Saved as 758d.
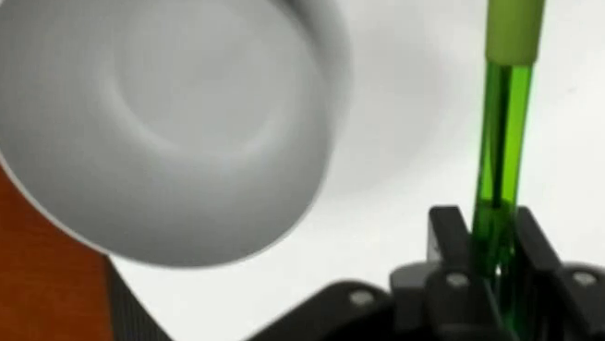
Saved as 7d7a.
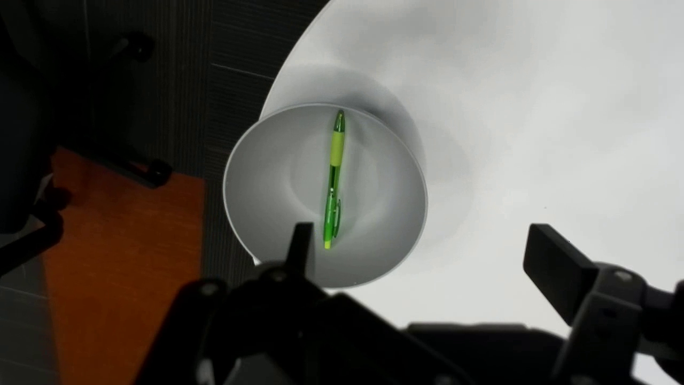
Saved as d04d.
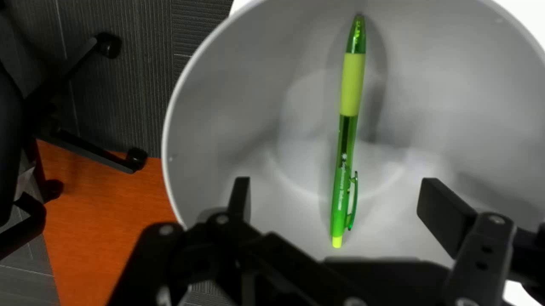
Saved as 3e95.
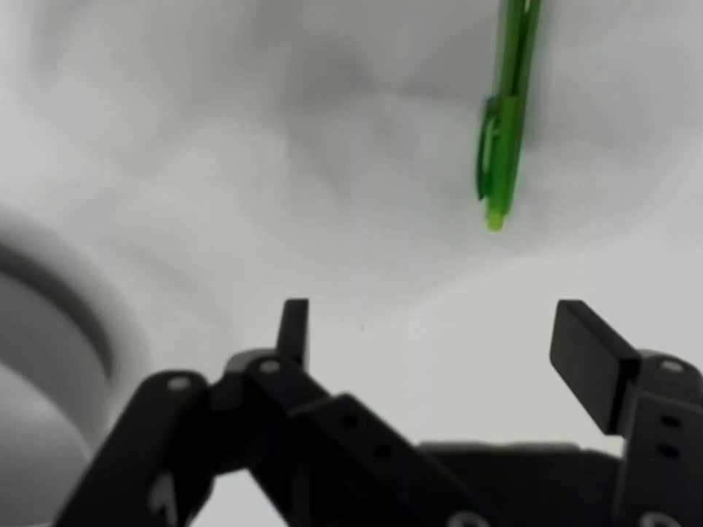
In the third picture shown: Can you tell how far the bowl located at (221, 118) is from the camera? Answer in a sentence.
From the lens, the bowl located at (221, 118) is about 0.17 meters away.
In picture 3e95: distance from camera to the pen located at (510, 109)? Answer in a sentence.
From the look of it, the pen located at (510, 109) is 0.19 meters from the camera.
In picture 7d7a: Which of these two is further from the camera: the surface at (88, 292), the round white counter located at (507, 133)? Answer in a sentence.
Of the surface at (88, 292) and the round white counter located at (507, 133), the camera is farther from the surface at (88, 292).
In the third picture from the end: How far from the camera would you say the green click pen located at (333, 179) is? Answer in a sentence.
From the lens, the green click pen located at (333, 179) is about 0.37 meters away.
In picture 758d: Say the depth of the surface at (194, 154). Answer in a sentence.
The camera depth at the surface at (194, 154) is 0.40 meters.
